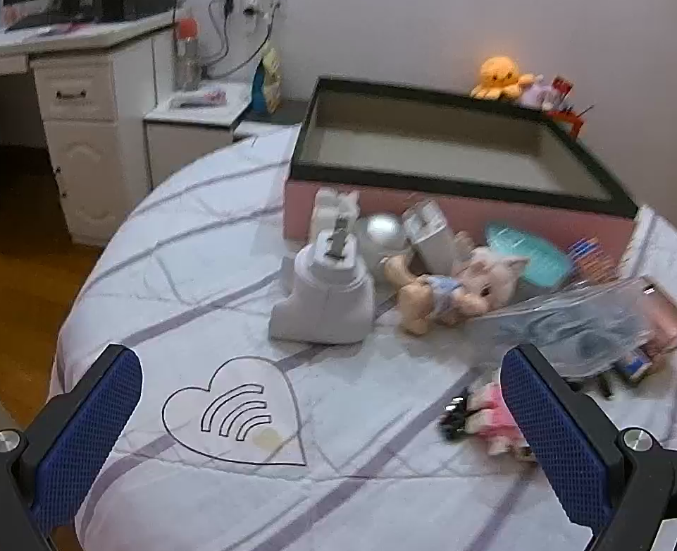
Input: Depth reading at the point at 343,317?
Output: 22.5cm.
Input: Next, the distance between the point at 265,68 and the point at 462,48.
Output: Straight line: 68.7cm.
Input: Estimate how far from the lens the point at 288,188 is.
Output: 28.6cm.
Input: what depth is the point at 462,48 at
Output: Estimated at 131.9cm.
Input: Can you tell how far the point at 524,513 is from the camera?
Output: Roughly 16.3cm.
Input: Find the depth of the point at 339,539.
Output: Maybe 15.2cm.
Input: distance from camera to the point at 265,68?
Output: Approximately 125.9cm.
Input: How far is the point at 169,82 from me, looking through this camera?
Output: Roughly 131.0cm.
